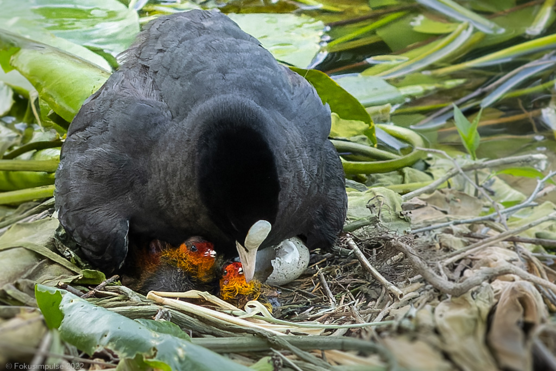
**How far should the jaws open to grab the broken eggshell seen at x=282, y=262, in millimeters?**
30

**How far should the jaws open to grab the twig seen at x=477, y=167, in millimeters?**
5

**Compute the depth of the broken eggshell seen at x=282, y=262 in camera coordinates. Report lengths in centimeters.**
55.3

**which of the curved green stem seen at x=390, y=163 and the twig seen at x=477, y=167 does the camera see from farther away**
curved green stem

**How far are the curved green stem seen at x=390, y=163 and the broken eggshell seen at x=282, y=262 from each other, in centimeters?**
16.1

